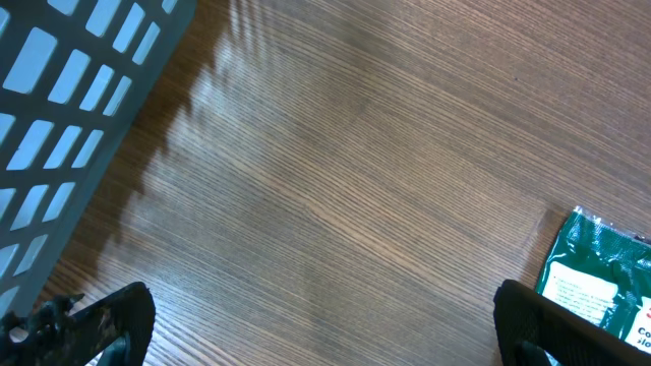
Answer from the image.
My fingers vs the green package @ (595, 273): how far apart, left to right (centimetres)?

Around 20.8 cm to the right.

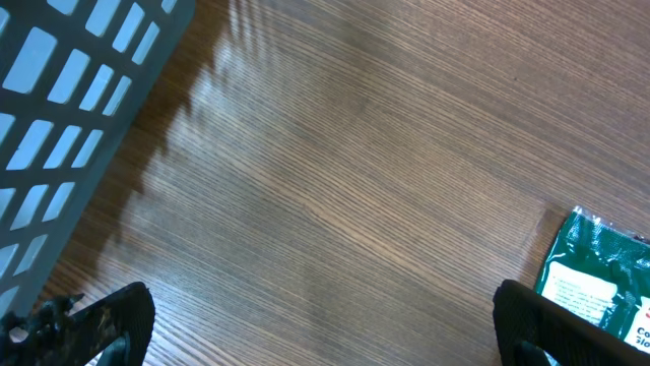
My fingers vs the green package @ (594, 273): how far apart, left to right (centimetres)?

Around 20.8 cm to the right.

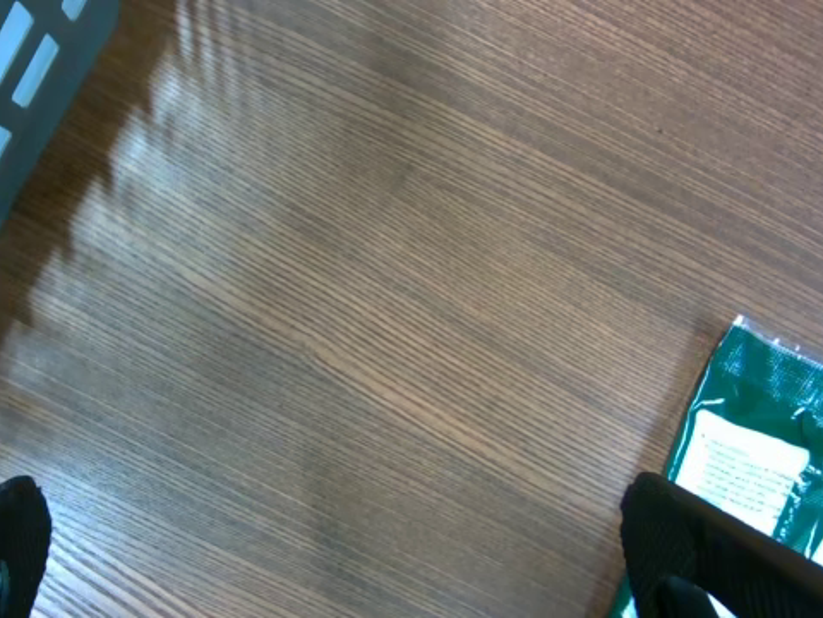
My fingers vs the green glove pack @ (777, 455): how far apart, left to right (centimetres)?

Around 19.7 cm to the right.

